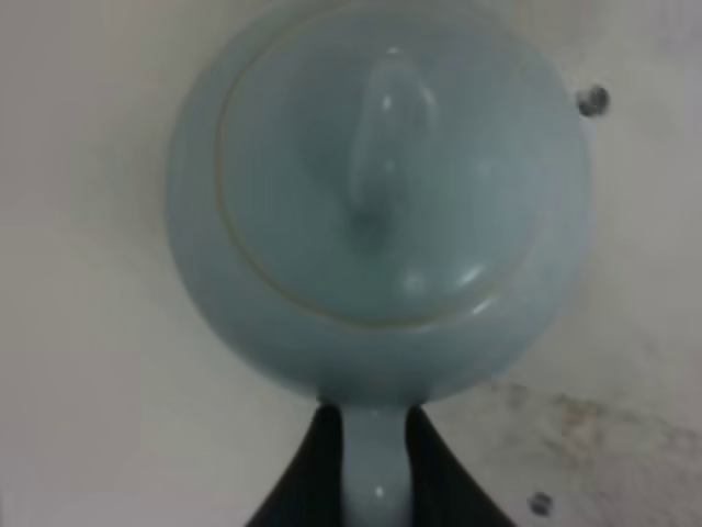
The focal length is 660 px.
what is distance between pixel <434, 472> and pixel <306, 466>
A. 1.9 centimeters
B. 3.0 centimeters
A.
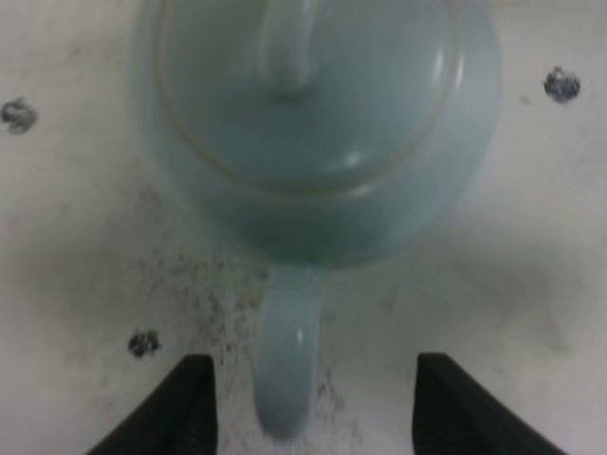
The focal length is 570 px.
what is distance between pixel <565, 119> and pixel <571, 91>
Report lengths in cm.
1.0 centimeters
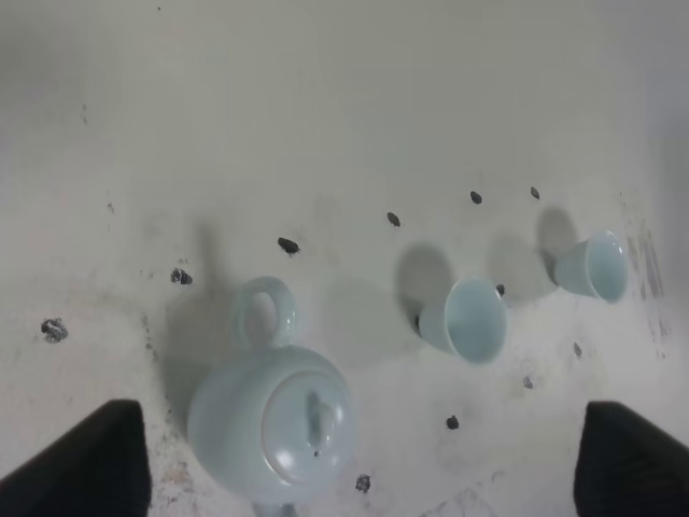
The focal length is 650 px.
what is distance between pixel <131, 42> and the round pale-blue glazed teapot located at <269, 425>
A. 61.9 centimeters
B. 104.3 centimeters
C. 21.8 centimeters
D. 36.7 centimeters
C.
